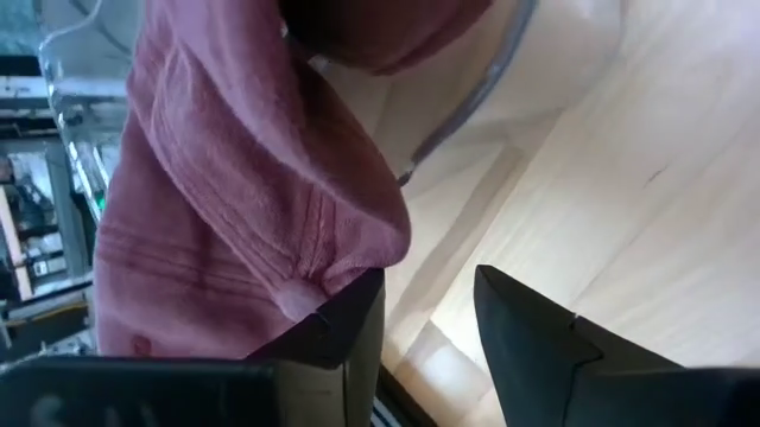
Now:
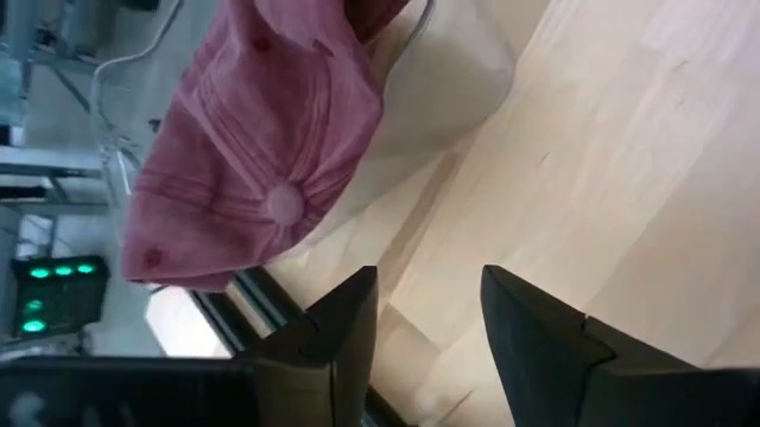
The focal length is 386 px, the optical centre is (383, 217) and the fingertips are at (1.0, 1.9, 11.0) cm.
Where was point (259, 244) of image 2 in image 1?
[274, 328]
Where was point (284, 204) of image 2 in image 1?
[301, 307]
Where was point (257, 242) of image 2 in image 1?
[270, 324]
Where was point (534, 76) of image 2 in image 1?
[654, 40]
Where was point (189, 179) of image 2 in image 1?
[164, 242]
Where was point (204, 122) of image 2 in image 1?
[170, 172]
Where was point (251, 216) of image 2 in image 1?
[256, 291]
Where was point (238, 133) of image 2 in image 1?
[218, 205]
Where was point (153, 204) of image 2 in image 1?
[126, 282]
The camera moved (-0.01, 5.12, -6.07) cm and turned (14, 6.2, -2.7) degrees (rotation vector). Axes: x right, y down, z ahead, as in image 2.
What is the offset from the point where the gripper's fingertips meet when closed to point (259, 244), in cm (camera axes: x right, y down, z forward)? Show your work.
In image 1: (274, 328)
Lens distortion: small
Corrected for the turn = (274, 328) rotated by (-14, -6.2, 2.7) degrees = (203, 440)
Shift in y = 440 − 244 = 196 px
Pixels from centre = 440 − 217 = 223 px
Depth = (focal length × move down − pixels from centre × move ahead) / shift = (386 × 5.12 − 223 × (-6.07)) / 196 = (1976.32 − (-1353.61)) / 196 = 3329.93 / 196 = 17.0 cm
Right of the camera = (x − centre x) × depth / focal length = (259 − 383) × 17.0 / 386 = -5.5 cm
Down from the camera = (y − centre y) × depth / focal length = (244 − 217) × 17.0 / 386 = 1.2 cm
From the fingertips = (right, down, depth) − fingertips = (-5.5, 1.2, 17.0) − (1.0, 1.9, 11.0) = (-6.5, -0.7, 6.0) cm
Between the fingers? no
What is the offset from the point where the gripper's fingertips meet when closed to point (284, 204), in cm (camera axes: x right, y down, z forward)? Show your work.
In image 1: (301, 307)
Lens distortion: small
Corrected for the turn = (301, 307) rotated by (-14, -6.2, 2.7) degrees = (239, 414)
Shift in y = 414 − 204 = 210 px
Pixels from centre = 414 − 217 = 197 px
Depth = (focal length × move down − pixels from centre × move ahead) / shift = (386 × 5.12 − 197 × (-6.07)) / 210 = (1976.32 − (-1195.79)) / 210 = 3172.11 / 210 = 15.1 cm
Right of the camera = (x − centre x) × depth / focal length = (284 − 383) × 15.1 / 386 = -3.9 cm
Down from the camera = (y − centre y) × depth / focal length = (204 − 217) × 15.1 / 386 = -0.5 cm
From the fingertips = (right, down, depth) − fingertips = (-3.9, -0.5, 15.1) − (1.0, 1.9, 11.0) = (-4.9, -2.4, 4.1) cm
Between the fingers? no
